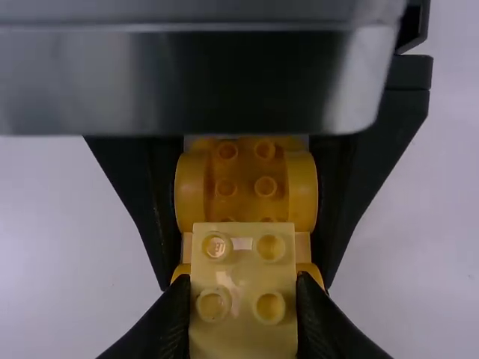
In a straight line, how far is the pale yellow brick at column 243, row 298 from the fingertips? Measure in millimeters. Roughly is fine. Format: JSON
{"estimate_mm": 10}

